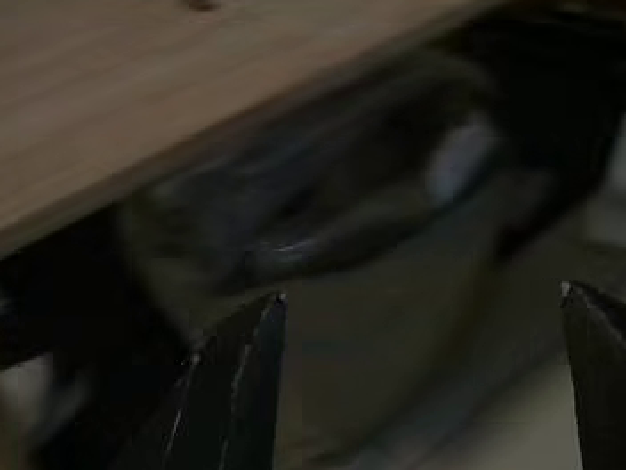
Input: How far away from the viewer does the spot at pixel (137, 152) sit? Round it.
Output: approximately 40 cm
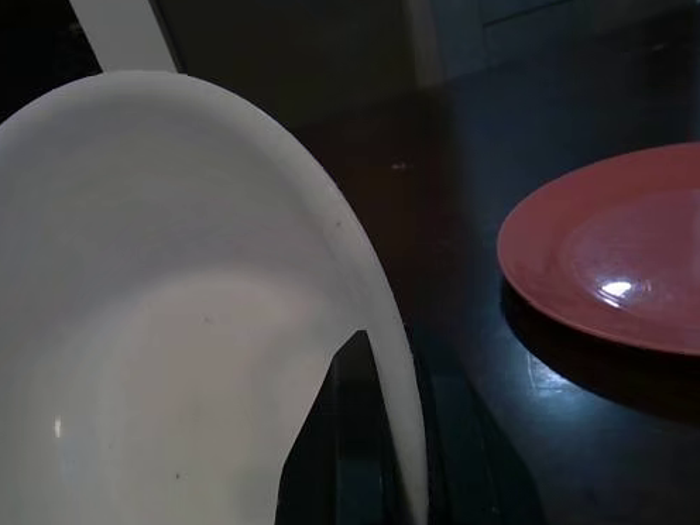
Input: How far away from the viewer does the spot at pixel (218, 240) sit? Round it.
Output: approximately 13 cm
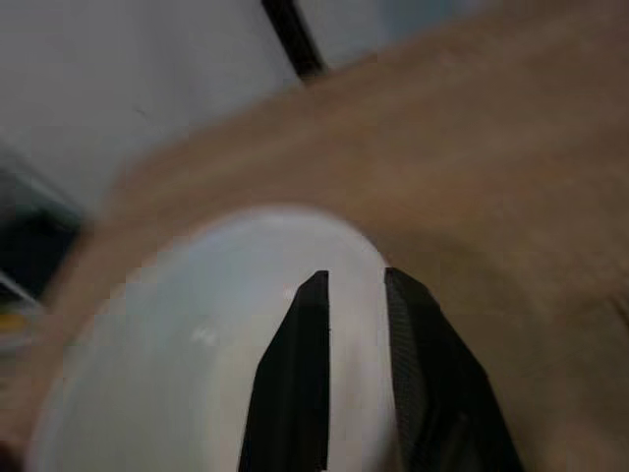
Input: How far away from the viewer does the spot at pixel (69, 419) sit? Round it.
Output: approximately 16 cm
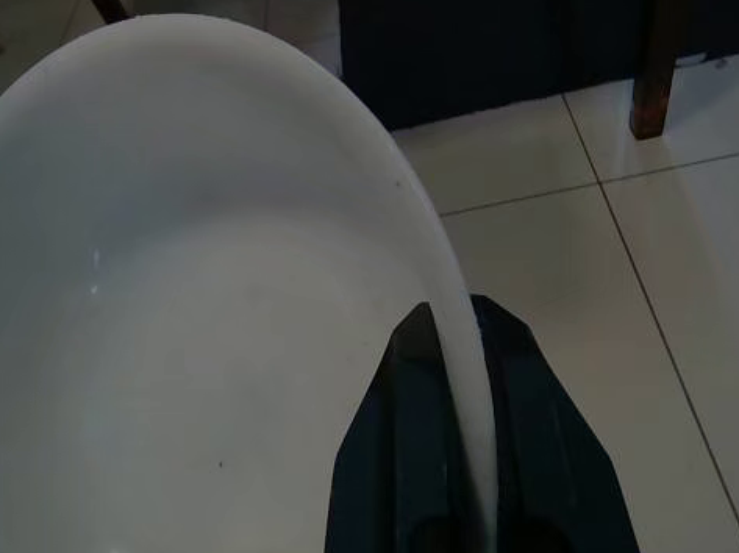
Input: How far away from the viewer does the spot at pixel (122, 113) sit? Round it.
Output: approximately 12 cm
